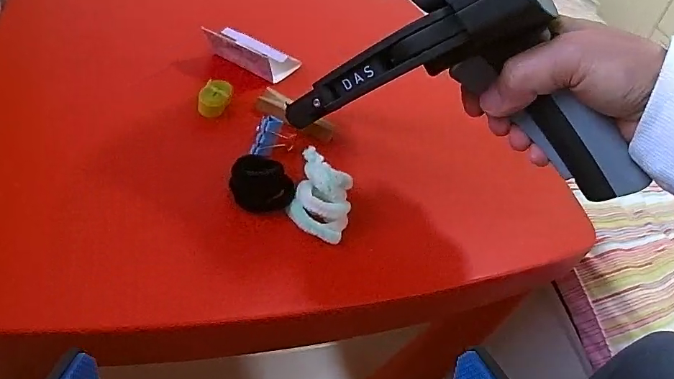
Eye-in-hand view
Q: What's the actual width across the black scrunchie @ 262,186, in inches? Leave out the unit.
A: 1.5
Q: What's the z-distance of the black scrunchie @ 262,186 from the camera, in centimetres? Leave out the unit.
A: 24.8
